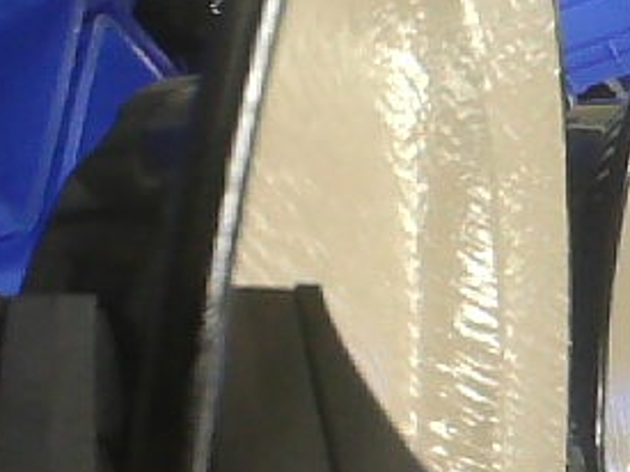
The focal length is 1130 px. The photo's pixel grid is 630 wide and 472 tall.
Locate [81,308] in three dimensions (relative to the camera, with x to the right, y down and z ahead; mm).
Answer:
(-22, 7, 108)

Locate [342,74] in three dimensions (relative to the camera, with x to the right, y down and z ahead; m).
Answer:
(0.005, -0.026, 0.182)

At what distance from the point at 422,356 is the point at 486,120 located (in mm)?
52

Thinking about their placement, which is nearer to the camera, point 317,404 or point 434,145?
point 317,404

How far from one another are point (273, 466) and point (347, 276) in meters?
0.101

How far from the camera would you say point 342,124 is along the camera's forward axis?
18.5 cm

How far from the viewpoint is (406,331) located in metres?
0.217

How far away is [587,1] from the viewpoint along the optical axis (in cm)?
121.2

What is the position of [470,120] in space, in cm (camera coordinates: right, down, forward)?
(3.1, -2.4, 23.5)

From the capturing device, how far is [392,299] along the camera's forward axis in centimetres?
21.2

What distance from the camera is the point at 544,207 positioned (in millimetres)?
262

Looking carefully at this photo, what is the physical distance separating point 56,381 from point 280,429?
0.065ft

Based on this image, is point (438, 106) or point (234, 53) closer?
point (234, 53)

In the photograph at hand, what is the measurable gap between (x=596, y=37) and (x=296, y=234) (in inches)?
45.03

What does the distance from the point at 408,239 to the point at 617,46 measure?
43.75 inches

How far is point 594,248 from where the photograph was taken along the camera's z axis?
37.4cm

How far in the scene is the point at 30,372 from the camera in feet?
0.326

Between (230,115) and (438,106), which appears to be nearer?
(230,115)

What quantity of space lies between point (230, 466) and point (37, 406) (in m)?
0.017

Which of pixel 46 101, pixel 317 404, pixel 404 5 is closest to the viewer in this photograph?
pixel 317 404

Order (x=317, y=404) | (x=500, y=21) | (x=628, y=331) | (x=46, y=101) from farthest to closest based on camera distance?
(x=46, y=101)
(x=628, y=331)
(x=500, y=21)
(x=317, y=404)

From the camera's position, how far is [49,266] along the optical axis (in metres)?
0.129

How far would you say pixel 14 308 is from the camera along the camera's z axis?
4.27 inches
